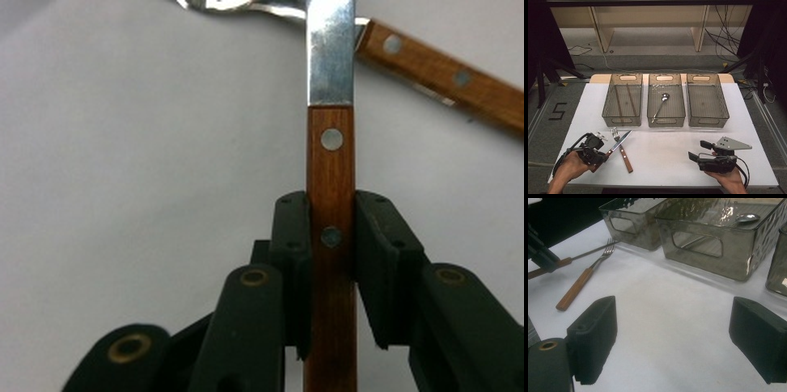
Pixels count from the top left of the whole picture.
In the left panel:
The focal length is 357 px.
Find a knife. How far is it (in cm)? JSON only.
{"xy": [332, 213], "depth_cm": 9.1}
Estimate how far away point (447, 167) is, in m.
0.135
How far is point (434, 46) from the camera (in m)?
0.136
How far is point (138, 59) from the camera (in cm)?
13.2
